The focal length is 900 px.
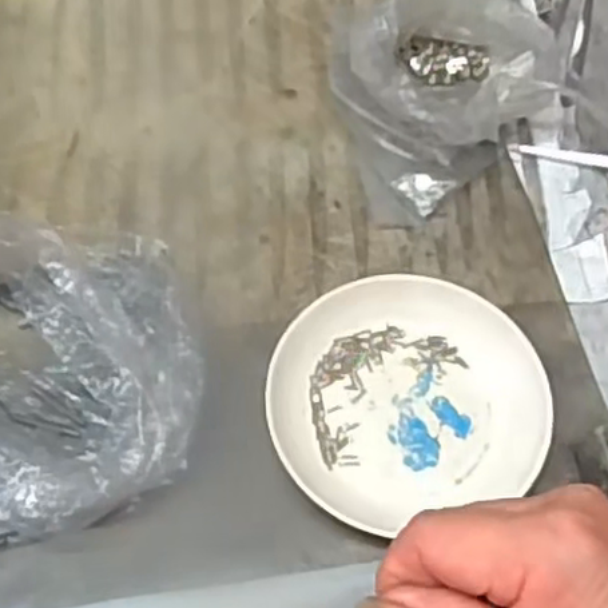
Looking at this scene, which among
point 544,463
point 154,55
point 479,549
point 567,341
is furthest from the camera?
point 154,55

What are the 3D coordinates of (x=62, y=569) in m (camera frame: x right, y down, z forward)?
(-0.101, 0.111, 0.364)

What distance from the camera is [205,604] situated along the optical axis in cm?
35.4

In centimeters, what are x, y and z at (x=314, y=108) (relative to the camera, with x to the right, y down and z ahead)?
(0.5, -10.2, 48.3)

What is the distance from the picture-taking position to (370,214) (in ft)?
1.504

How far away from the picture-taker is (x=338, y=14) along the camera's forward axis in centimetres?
51.8

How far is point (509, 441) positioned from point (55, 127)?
278 mm

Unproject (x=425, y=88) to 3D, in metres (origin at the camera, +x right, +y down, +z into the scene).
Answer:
(0.064, -0.114, 0.494)

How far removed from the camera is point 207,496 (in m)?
0.384

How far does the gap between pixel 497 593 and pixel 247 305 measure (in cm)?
21.9

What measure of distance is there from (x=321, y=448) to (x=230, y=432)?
4.0 cm

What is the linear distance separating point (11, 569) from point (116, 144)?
22.1 centimetres

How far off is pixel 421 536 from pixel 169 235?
0.773 feet

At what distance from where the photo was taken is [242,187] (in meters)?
0.458

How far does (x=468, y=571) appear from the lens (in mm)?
242

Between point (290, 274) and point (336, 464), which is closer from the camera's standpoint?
point (336, 464)

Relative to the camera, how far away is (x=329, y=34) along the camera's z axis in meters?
0.509

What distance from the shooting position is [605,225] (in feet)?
1.514

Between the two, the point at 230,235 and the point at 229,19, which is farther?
the point at 229,19

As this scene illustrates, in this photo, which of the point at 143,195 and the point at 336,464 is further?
the point at 143,195

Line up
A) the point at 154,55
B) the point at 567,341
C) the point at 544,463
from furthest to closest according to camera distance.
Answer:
the point at 154,55 > the point at 567,341 > the point at 544,463

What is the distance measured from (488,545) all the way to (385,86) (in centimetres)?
26.9

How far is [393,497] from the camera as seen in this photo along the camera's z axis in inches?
15.02
